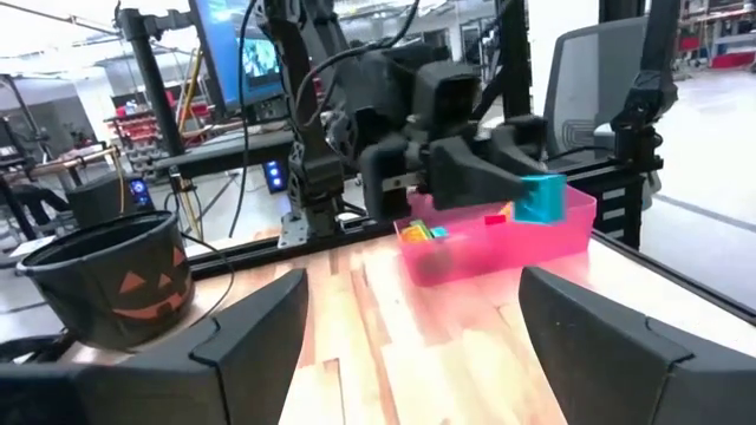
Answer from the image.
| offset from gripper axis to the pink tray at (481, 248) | Right: 11.2 centimeters / down: 14.3 centimeters |
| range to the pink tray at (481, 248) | 47.2 centimeters |
